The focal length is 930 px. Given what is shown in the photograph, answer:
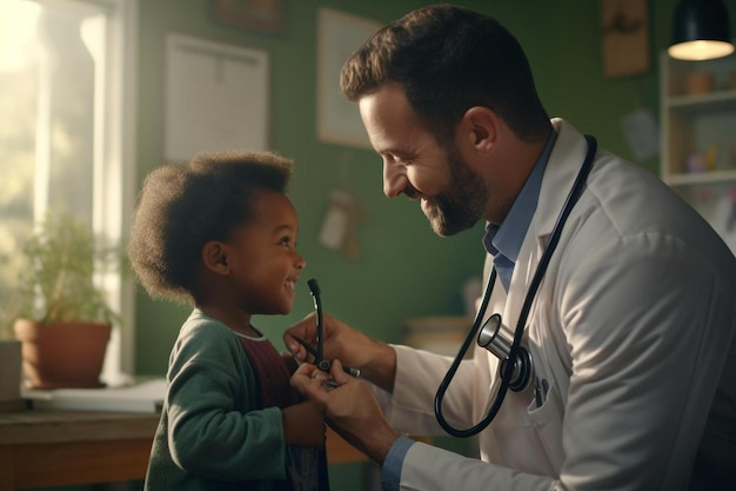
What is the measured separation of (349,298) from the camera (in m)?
3.75

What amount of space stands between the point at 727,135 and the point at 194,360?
3585 millimetres

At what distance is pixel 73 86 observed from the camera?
302cm

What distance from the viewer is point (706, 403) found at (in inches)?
49.0

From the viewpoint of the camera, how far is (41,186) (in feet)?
9.60

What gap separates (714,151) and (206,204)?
10.7ft

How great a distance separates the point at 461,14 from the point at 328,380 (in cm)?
60

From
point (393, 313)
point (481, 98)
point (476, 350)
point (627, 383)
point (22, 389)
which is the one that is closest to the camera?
point (627, 383)

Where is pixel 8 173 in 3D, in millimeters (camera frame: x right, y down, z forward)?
(-1097, -219, 2846)

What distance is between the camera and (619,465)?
3.88ft

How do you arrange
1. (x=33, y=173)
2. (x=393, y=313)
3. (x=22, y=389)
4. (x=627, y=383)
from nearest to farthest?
(x=627, y=383), (x=22, y=389), (x=33, y=173), (x=393, y=313)

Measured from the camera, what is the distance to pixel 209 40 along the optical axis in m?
3.28

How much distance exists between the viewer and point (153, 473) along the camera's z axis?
126cm

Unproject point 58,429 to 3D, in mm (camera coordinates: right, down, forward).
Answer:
(-562, 333, 1691)

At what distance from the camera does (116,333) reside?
2930 mm

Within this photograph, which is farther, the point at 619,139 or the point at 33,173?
the point at 619,139

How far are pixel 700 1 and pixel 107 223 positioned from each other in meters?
2.09

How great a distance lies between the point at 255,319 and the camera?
9.98 feet

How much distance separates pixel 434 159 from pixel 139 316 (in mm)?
1795

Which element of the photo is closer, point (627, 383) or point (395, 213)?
point (627, 383)

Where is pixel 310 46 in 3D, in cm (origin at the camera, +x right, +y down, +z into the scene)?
(-22, -78, 366)

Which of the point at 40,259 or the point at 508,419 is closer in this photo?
the point at 508,419

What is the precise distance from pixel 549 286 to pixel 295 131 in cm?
233
